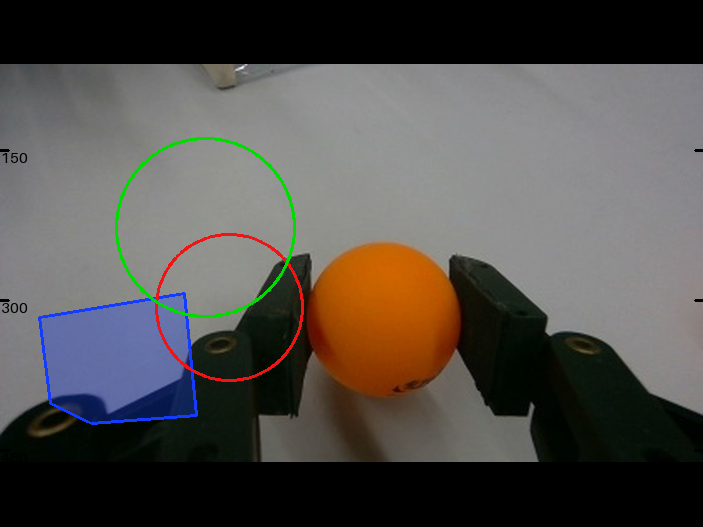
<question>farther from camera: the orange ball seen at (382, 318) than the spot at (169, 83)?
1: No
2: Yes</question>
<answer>1</answer>
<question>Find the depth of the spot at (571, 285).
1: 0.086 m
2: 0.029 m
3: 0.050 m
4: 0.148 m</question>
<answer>4</answer>
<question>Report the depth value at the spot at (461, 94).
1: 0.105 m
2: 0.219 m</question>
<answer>2</answer>
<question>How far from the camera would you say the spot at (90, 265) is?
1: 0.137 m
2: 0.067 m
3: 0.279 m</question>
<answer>1</answer>
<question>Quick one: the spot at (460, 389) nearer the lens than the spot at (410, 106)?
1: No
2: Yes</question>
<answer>2</answer>
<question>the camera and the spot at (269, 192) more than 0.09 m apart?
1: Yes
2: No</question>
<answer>1</answer>
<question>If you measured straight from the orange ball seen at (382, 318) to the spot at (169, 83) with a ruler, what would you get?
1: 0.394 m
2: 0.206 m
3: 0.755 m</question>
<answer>2</answer>
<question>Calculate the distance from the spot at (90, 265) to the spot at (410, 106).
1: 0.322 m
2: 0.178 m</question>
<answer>2</answer>
